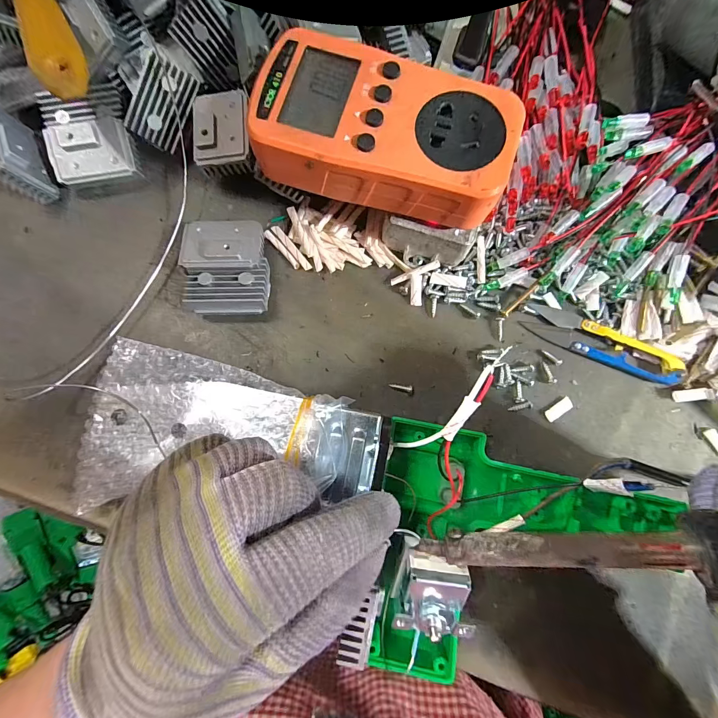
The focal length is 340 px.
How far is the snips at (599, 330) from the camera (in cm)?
21.3
